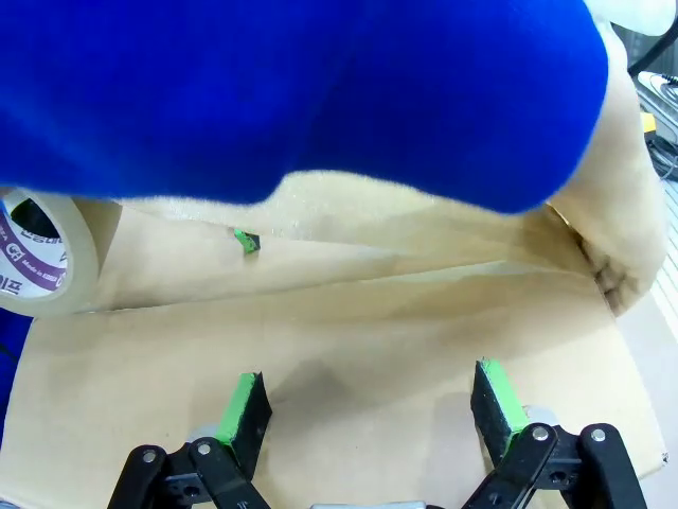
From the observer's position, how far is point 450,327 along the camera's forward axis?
0.172 metres

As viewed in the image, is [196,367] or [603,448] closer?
[603,448]

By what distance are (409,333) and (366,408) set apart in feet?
0.132

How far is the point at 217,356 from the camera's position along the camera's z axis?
0.546 feet

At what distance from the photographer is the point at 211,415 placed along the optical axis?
14.7cm

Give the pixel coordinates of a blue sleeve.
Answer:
(297,85)

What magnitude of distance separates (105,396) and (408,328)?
0.487 feet

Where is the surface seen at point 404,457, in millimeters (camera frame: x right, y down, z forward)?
(24, 73, 128)

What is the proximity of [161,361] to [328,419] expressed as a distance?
8.4 cm

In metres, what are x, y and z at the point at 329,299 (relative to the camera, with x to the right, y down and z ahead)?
(-0.004, 0.020, 0.195)

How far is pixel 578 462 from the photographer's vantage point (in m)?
0.081

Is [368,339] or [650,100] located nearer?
[368,339]

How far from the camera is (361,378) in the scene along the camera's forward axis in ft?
0.498

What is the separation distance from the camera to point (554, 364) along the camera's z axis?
14.5 centimetres

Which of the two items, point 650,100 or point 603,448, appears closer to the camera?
point 603,448

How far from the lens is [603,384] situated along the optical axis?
0.135 meters

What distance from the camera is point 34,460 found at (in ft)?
0.416

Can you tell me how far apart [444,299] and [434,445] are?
79mm
